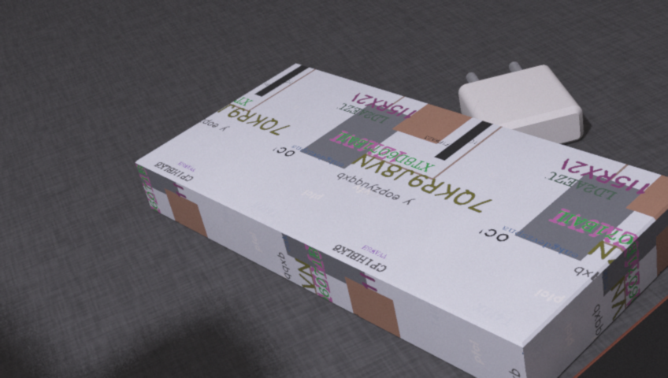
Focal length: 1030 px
Quick one: depth of the charger @ (525, 103) (cm)? Answer: 39.7 cm.
How far does the camera sit from the spot at (506, 279) (cm)? Answer: 30.1 cm.
For this image, determine the depth of the spot at (294, 200). Measure in cm. Answer: 35.7 cm.
Compute the depth of the spot at (565, 335) in camera coordinates. Measure in cm. Answer: 29.3 cm.
